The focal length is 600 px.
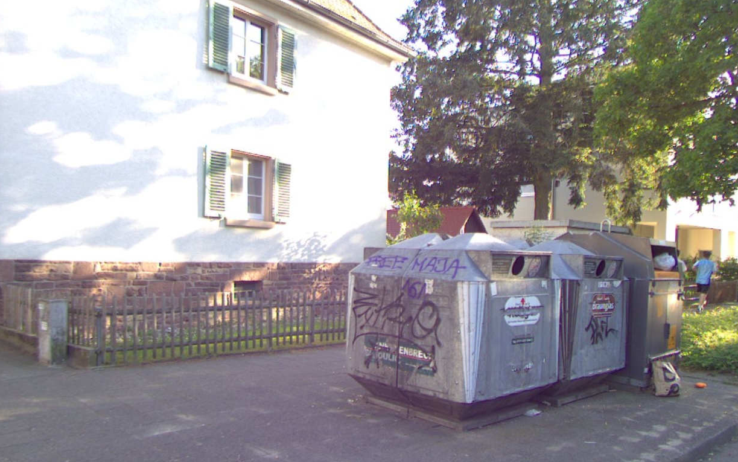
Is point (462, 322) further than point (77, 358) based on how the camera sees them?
No

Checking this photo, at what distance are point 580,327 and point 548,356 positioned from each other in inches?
25.8

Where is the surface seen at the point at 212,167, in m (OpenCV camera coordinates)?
(-3.08, -1.19, 11.63)

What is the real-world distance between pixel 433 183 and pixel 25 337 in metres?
24.9

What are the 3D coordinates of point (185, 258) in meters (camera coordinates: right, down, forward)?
(-3.50, 0.49, 11.18)

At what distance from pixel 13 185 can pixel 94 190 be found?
1290 mm

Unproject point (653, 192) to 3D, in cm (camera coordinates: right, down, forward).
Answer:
(1463, -188, 3223)

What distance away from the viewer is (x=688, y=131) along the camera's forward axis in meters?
15.1

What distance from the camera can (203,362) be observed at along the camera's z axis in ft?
23.5

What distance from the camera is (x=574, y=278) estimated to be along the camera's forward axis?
5.96 metres

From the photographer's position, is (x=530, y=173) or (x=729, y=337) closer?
(x=729, y=337)

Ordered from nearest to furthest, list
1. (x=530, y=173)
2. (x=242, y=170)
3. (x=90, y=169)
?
(x=90, y=169), (x=242, y=170), (x=530, y=173)

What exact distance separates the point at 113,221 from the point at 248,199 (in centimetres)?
424

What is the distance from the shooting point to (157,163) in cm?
1074

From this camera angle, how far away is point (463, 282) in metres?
4.90

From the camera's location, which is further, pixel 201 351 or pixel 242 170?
pixel 242 170

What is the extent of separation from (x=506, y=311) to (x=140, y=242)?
24.5ft

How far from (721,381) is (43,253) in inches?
380

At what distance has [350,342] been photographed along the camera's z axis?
5.85m

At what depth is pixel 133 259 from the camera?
10.3m

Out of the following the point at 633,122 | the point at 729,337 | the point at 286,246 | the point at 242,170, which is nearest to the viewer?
the point at 729,337

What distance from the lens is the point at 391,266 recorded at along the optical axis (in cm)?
554

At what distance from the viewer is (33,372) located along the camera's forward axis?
6.25 meters
